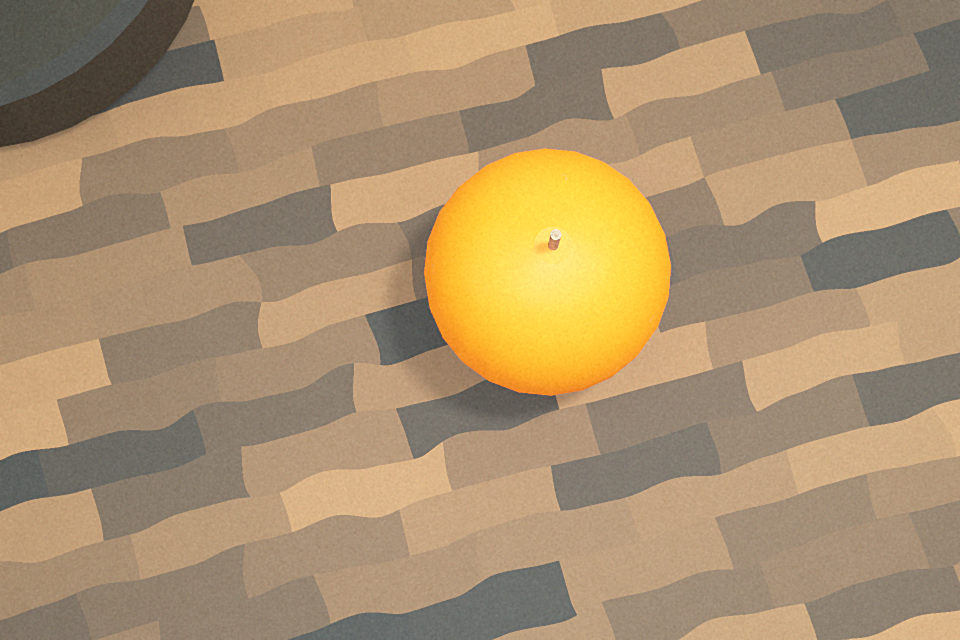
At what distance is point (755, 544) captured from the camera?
33.0 cm

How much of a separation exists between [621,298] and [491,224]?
0.035 m

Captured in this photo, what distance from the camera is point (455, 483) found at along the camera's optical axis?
333 millimetres

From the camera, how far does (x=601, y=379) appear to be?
306 millimetres

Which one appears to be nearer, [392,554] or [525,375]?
[525,375]

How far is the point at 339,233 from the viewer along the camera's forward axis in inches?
13.63

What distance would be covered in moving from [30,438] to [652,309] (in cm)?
17.2

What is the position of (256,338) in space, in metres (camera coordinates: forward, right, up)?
(0.341, -0.062, -0.005)

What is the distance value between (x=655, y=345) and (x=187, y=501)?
0.135 meters

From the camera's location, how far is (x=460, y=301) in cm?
29.4

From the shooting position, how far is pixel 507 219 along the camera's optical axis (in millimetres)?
289

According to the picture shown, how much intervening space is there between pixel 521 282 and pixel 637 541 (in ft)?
0.288

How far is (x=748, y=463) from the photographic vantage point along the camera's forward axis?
33.4 cm

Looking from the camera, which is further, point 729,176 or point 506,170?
point 729,176

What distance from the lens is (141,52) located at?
0.340 m

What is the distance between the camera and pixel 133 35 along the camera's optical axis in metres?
0.330

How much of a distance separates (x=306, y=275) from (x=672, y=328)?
10.3 cm

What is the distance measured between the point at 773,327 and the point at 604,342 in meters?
0.071

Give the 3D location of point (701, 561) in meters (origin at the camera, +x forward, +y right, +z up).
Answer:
(0.330, 0.059, -0.065)

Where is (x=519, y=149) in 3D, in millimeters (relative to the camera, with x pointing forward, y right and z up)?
(350, 11, 49)
